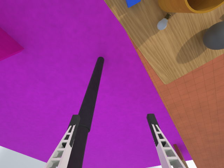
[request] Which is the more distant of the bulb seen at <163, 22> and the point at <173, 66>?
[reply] point at <173, 66>
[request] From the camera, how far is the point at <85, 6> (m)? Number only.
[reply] 1.002
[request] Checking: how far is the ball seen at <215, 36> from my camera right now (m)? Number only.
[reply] 0.243
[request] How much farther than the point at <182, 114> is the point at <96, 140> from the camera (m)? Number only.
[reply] 2.085
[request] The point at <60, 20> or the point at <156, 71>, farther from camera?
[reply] point at <60, 20>
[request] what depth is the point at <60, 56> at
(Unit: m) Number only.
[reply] 1.311
